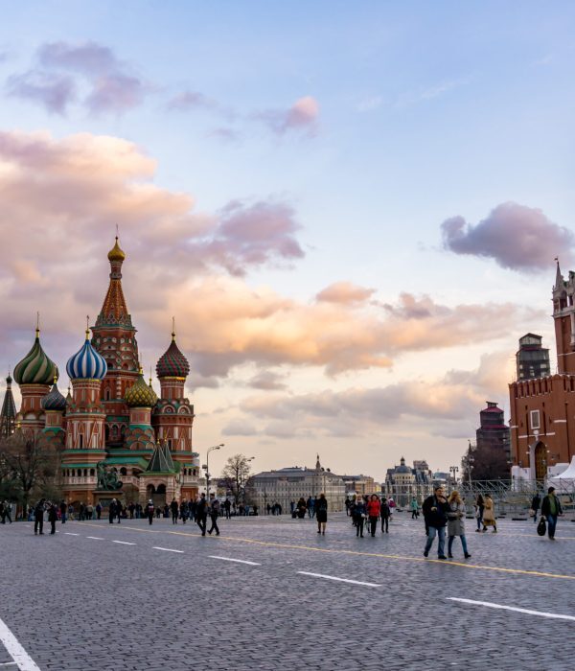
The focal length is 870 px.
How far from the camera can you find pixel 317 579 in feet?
50.7

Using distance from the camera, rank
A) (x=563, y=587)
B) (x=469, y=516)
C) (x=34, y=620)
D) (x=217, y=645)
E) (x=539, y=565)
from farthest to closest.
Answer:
(x=469, y=516)
(x=539, y=565)
(x=563, y=587)
(x=34, y=620)
(x=217, y=645)

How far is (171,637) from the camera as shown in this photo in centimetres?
965

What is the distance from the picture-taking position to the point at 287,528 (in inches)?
1604

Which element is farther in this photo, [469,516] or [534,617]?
[469,516]

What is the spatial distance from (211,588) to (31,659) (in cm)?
610

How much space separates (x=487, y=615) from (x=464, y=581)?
410cm

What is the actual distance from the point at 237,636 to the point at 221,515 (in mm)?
64318

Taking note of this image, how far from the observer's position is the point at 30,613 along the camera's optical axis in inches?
467

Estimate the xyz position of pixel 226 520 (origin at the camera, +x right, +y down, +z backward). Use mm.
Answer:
(-4229, 12822, -60781)

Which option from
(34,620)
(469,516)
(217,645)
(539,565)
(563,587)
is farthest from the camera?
(469,516)

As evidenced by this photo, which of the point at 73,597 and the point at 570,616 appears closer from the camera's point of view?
the point at 570,616

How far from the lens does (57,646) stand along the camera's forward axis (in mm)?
9258

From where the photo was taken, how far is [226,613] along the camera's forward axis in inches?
454

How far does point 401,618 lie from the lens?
418 inches

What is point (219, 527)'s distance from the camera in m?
44.4

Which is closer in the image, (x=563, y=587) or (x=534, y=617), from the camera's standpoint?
(x=534, y=617)

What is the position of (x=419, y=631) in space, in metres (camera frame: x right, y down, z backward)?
(1.46, 3.27, -9.69)

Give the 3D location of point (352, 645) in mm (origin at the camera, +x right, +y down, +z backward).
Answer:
(665, 3185, -8984)

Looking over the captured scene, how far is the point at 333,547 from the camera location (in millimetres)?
24703

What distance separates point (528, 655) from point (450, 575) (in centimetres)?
755

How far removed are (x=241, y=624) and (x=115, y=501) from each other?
4736cm

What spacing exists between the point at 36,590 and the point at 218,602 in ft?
12.7
